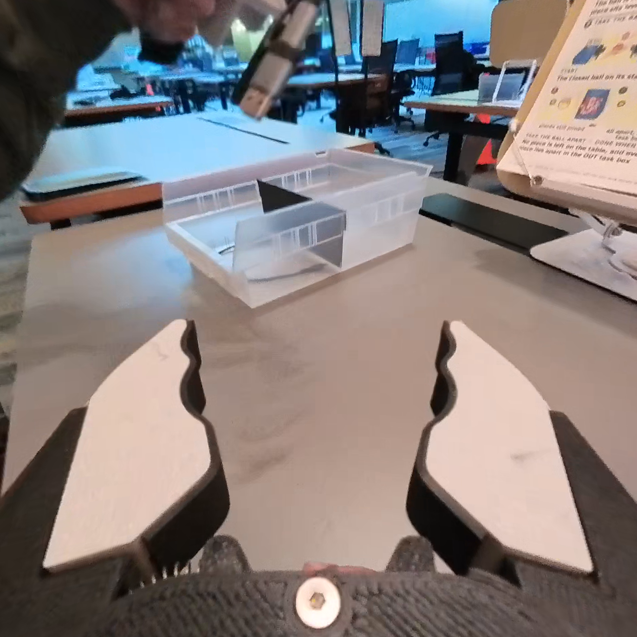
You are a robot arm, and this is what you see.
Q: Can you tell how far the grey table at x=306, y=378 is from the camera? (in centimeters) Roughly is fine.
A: Approximately 32 cm.
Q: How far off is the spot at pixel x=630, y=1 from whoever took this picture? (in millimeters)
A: 370 mm or so.
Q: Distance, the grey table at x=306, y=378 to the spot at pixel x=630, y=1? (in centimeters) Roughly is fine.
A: About 46 cm.
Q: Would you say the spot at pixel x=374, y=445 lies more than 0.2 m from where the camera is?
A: Yes
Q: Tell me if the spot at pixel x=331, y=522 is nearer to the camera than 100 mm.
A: No
